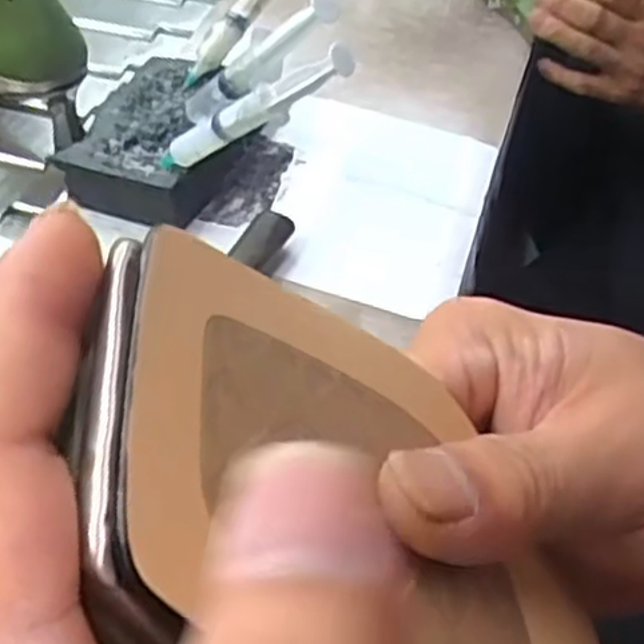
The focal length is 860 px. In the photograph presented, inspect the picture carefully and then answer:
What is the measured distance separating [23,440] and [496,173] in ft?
1.604

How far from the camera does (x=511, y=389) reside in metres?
0.197

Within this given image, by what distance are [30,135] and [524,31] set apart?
39.8cm

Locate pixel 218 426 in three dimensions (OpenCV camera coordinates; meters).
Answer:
(-0.016, 0.017, 0.138)

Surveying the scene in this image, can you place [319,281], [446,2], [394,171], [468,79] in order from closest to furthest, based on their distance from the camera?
[319,281]
[394,171]
[468,79]
[446,2]

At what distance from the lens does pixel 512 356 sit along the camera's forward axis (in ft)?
0.655

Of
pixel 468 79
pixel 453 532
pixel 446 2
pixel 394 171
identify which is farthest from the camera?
pixel 446 2

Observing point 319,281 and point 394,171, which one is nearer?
point 319,281

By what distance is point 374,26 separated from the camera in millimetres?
687

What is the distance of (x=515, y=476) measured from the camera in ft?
0.540

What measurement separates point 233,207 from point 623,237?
472 mm

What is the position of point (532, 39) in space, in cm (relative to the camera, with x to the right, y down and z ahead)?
(16.3, -21.7, 67.3)

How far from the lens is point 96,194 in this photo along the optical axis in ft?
1.702

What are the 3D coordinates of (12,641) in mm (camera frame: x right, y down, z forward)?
(-36, 38, 101)

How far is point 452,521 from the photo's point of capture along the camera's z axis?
154 mm

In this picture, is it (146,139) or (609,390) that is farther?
(146,139)

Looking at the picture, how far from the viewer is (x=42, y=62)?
1.970 ft

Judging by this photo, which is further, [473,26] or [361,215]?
[473,26]

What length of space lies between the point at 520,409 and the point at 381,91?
0.464 metres

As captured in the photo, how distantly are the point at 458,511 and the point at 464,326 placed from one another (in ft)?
0.199

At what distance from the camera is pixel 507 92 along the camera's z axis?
63.9cm

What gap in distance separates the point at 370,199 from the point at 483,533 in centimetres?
40.2

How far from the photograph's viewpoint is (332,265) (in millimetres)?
514
